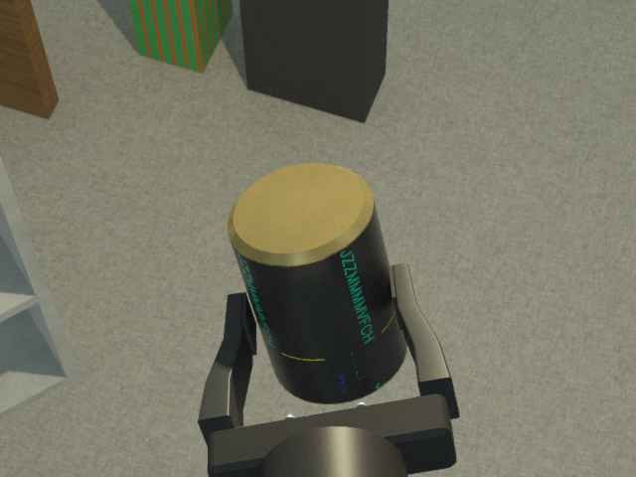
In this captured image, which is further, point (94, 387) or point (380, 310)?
point (94, 387)

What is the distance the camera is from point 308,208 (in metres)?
0.73

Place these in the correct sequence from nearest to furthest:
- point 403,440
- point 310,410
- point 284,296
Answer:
1. point 403,440
2. point 284,296
3. point 310,410

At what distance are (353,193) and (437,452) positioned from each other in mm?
138

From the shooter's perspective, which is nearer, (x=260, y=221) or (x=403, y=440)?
(x=403, y=440)

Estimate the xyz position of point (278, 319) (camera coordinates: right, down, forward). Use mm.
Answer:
(-20, 40, 740)

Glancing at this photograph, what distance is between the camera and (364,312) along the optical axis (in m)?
0.74

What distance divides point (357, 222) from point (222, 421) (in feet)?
0.38

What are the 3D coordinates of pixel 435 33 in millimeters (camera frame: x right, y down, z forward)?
(183, -319, 2314)

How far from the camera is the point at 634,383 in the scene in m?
2.01

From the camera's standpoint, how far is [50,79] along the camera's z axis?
2198 mm

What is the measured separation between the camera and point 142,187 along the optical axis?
2180 mm

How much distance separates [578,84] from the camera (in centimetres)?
226.0

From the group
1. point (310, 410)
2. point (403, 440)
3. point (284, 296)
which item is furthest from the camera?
point (310, 410)

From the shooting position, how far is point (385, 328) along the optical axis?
0.76 meters

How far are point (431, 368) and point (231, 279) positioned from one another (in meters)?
1.42

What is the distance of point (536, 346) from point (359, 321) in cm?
133.3

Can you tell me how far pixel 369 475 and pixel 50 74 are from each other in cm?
164.6

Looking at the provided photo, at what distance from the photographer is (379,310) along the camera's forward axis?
750 millimetres

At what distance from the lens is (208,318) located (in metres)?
2.07

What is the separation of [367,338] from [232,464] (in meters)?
0.11

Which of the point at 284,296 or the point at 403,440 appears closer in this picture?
the point at 403,440

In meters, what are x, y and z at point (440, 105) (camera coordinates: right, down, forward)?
(0.185, -0.200, 2.245)
